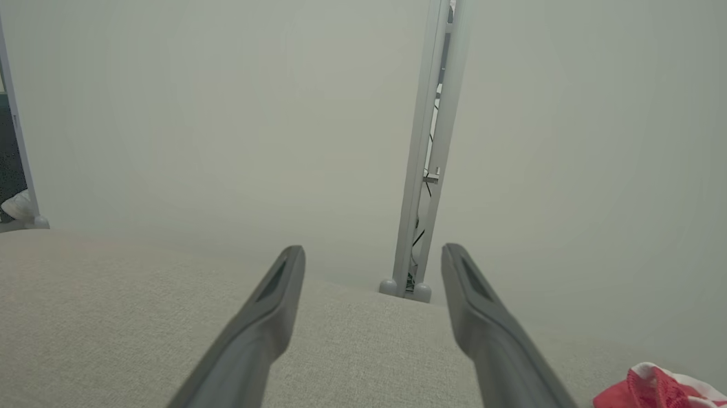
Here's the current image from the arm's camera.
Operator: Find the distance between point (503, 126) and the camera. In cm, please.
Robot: Point (503, 126) sits 62.3 centimetres from the camera.
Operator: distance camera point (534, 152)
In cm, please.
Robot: Point (534, 152) has a depth from the camera of 62.0 centimetres.
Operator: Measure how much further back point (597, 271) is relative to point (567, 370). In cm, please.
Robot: Depth-wise, point (597, 271) exceeds point (567, 370) by 30.0 centimetres.
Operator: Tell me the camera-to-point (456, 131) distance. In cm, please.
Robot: The camera is separated from point (456, 131) by 64.7 centimetres.
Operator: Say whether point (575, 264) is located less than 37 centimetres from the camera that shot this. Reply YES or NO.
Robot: NO
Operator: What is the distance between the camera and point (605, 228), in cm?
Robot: Point (605, 228) sits 61.8 centimetres from the camera.
